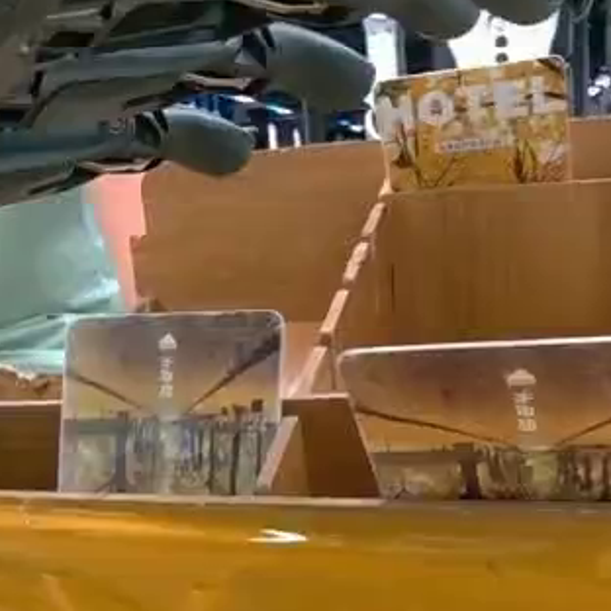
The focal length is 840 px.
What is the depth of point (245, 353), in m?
0.19
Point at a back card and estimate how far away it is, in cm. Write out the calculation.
Location: (470, 124)
Endpoints: (384, 136), (571, 117)
Size in pixels = sqrt((571 - 384)**2 + (136 - 117)**2) = 188 px
Physical size ~ 5.7 cm
Depth = focal length * physical size / size in pixels = 840 * 5.7 / 188 = 25.5 cm
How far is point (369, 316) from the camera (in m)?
0.25
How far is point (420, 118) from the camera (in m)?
0.26
